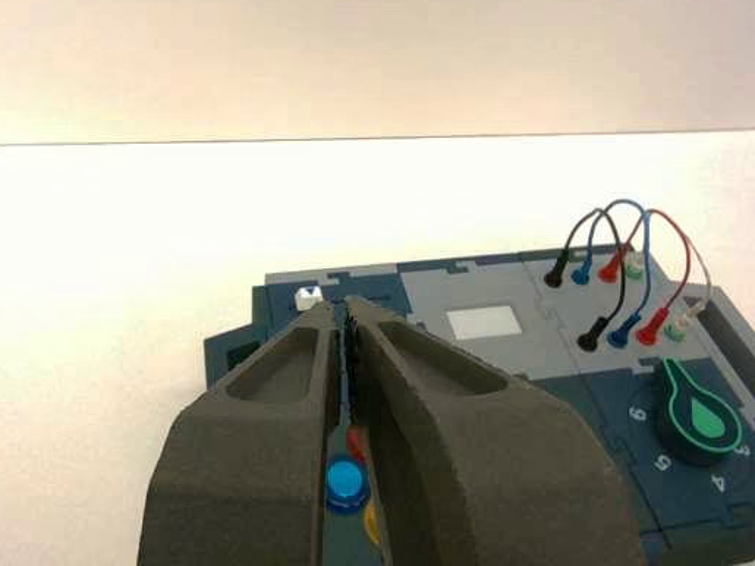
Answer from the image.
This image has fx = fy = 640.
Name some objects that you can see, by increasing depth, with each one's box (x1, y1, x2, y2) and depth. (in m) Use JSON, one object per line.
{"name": "blue push button", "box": [325, 457, 369, 515], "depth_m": 0.373}
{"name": "green dial knob", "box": [655, 358, 742, 466], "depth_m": 0.377}

